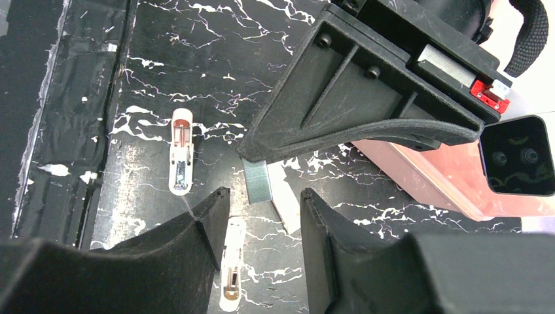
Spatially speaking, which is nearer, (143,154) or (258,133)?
(258,133)

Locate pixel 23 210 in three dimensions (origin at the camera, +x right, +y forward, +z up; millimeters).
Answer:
(-291, 320, -58)

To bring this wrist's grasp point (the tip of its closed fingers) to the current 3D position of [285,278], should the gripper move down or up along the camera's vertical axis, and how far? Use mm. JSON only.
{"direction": "down", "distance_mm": 148}

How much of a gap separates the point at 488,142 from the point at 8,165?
0.46 meters

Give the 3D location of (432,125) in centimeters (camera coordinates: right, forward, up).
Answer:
(7.5, 13.7, 1.7)

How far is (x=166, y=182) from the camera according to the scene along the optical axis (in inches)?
14.30

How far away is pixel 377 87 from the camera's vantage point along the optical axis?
148mm

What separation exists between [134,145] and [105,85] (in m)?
0.08

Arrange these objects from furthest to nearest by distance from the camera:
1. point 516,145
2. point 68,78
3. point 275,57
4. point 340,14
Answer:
point 275,57 > point 68,78 > point 516,145 > point 340,14

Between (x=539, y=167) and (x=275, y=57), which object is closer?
(x=539, y=167)

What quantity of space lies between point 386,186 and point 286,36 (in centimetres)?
28.0

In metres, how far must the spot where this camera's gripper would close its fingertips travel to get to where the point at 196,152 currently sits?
0.25

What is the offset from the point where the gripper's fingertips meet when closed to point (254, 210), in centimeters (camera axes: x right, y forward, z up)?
(-2.5, 24.2, -5.2)

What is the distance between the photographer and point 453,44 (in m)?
0.13

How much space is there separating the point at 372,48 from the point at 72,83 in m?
0.37

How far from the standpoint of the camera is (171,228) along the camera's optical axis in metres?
0.09

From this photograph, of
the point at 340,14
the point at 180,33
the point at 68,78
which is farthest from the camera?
the point at 180,33

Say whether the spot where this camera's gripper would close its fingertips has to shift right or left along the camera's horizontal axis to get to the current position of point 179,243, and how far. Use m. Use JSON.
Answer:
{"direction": "left", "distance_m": 0.019}

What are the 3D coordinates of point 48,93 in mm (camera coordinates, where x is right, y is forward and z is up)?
(-274, 335, 79)

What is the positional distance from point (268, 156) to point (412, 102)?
7.9 centimetres

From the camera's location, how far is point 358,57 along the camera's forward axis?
140mm

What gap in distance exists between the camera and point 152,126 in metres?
0.36

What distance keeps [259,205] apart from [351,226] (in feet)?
1.01

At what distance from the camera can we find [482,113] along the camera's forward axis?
0.14 m

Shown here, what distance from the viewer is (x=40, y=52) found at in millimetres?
335

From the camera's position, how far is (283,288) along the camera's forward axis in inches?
15.49

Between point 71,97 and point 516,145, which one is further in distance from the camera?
point 71,97
